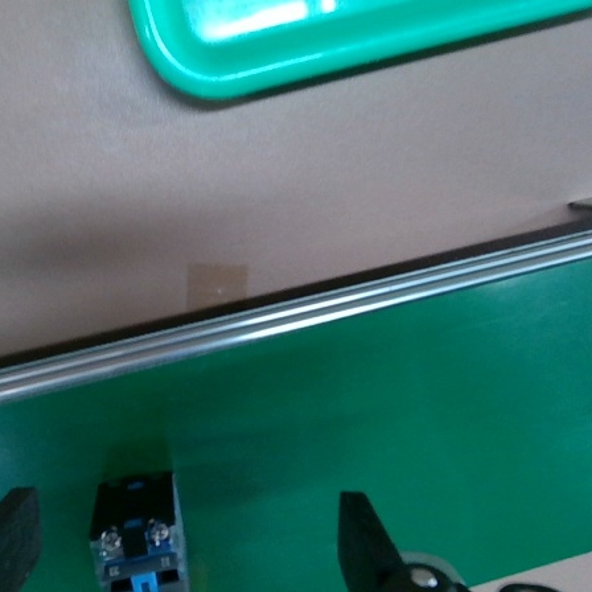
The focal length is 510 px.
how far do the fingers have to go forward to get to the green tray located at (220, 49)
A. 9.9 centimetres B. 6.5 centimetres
B. 6.5 centimetres
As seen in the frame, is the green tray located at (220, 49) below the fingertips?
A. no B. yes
A. no
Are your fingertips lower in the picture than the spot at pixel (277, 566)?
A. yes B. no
B. no
